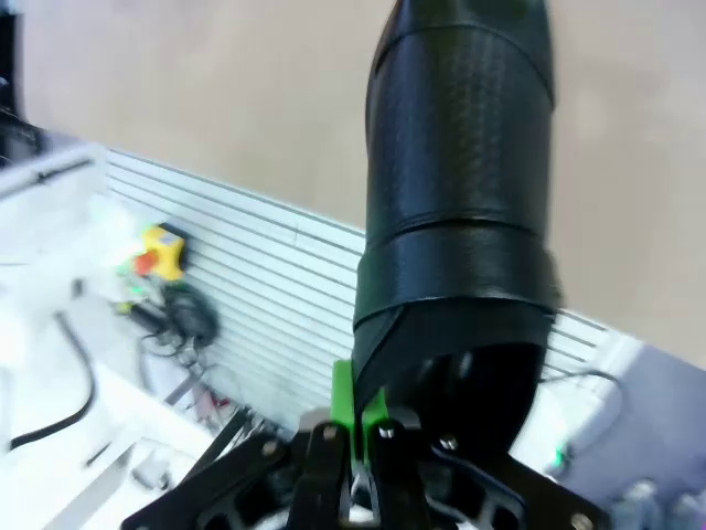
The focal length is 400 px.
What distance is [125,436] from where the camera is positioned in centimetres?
101.0

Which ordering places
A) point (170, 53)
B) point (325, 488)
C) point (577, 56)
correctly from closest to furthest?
point (325, 488) < point (577, 56) < point (170, 53)

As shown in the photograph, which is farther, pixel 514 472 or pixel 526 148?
pixel 526 148

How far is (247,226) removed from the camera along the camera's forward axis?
62.9cm

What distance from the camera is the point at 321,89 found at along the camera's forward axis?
0.340 m

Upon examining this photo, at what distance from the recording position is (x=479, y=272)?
11.1 cm

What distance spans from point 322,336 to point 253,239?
20.1 cm

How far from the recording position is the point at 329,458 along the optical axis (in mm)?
100

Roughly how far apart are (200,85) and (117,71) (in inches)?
6.20

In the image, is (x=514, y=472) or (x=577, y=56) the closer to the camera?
(x=514, y=472)

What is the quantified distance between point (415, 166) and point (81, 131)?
60.2cm

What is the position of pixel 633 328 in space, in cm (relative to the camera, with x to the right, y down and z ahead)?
(27.6, 5.3, 32.2)

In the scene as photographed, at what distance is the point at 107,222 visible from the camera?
69.0 centimetres

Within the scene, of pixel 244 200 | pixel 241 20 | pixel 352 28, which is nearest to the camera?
pixel 352 28

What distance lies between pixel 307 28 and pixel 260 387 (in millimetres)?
705

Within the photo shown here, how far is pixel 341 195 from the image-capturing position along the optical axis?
38.4 centimetres

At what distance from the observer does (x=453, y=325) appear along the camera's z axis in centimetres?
11.0

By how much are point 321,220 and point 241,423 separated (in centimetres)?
37.8

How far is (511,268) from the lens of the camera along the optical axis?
0.365ft

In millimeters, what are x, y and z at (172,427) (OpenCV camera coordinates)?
(-462, 396, 910)

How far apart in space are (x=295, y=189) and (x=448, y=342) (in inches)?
12.67

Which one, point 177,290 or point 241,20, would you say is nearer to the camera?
point 241,20

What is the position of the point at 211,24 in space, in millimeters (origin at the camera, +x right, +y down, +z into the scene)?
(-146, -258, 342)
